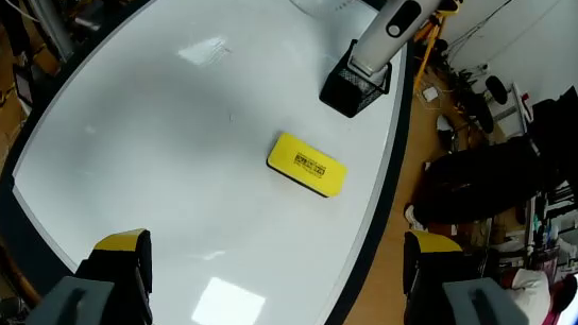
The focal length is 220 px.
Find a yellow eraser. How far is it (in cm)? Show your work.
Position in the image: (299, 161)
Edge pixels: (274, 147), (341, 184)
Size in pixels = √((341 − 274)² + (184 − 147)²) = 77 px
True size ≈ 10.7 cm
Distance from the camera = focal length × true size / size in pixels = 220 × 10.7 / 77 = 30.6 cm
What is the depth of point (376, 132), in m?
0.383
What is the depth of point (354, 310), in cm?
95.0
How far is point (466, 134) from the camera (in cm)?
168.1
